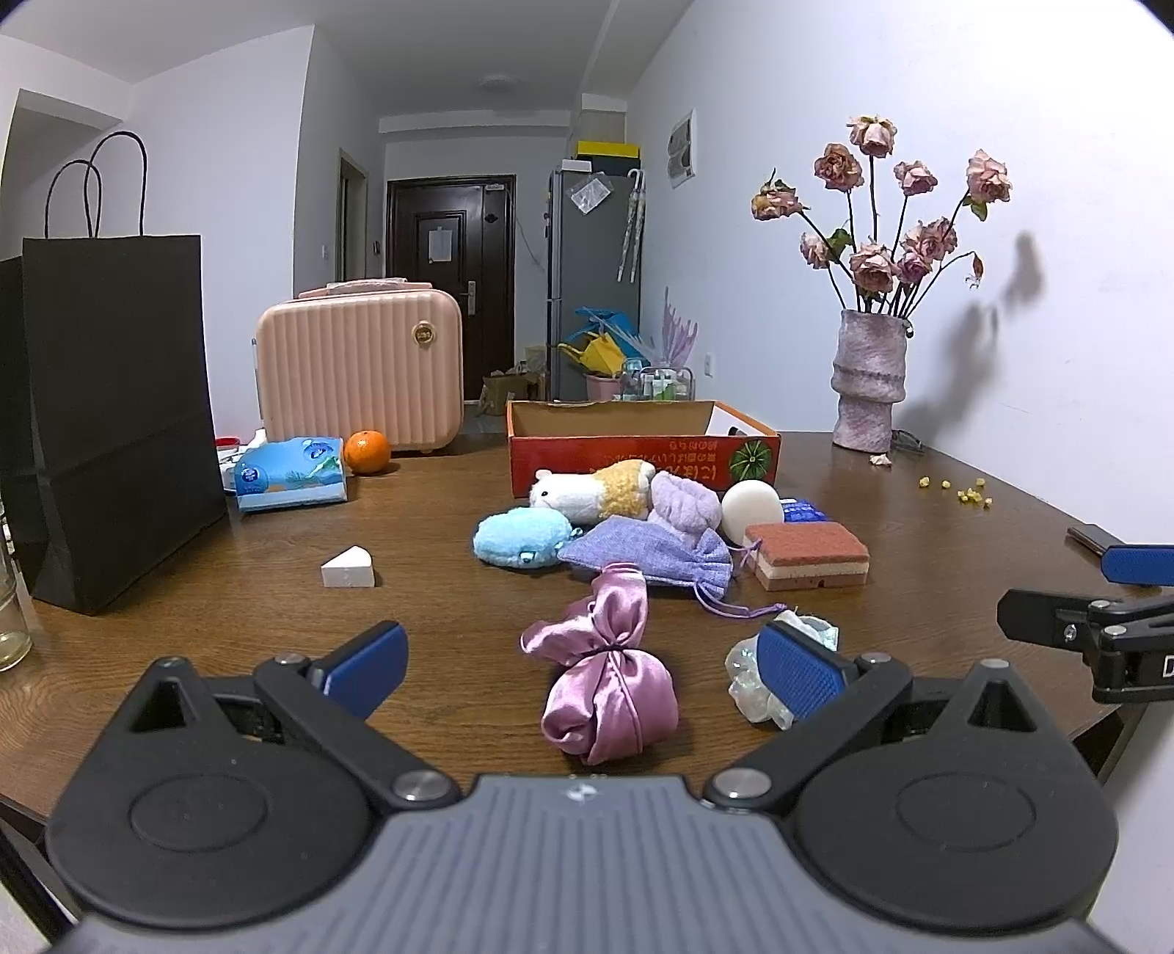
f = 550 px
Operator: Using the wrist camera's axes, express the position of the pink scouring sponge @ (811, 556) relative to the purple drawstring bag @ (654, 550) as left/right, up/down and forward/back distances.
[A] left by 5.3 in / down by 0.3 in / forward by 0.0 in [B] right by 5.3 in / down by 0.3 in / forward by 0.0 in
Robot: [B]
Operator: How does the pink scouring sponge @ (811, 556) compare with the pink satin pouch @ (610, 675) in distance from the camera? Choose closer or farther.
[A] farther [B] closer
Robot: [A]
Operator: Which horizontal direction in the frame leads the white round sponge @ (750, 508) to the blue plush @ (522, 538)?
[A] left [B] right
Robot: [A]
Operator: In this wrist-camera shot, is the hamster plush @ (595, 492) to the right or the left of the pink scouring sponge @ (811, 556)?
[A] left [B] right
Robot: [A]
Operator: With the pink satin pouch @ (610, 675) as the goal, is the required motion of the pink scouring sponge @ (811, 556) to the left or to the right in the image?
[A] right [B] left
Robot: [B]
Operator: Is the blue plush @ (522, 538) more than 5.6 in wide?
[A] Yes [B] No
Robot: [B]
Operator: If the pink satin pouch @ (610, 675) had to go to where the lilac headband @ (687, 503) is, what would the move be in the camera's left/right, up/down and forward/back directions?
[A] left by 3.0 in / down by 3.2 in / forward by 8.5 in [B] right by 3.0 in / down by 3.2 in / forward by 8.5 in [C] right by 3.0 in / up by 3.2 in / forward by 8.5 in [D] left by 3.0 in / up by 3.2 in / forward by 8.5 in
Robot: [C]
